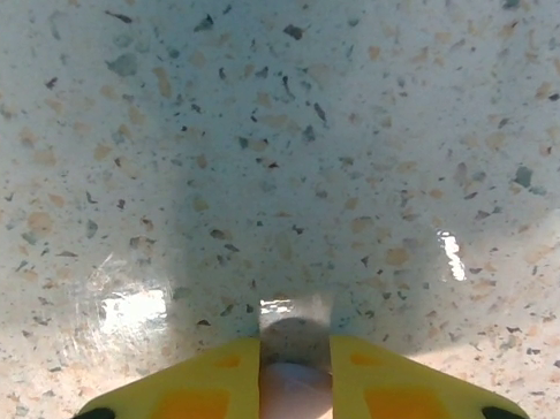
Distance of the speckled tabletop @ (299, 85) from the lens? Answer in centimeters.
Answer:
It's roughly 7.3 centimeters from the lens.
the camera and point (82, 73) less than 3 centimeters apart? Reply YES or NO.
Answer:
NO
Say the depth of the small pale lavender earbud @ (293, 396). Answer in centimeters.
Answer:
Estimated at 9.0 centimeters.
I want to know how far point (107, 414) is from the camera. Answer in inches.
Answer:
2.5 inches.
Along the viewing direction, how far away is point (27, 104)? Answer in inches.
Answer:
2.9 inches, roughly.
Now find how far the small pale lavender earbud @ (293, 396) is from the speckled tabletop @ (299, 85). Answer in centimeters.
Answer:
Close to 6.0 centimeters.
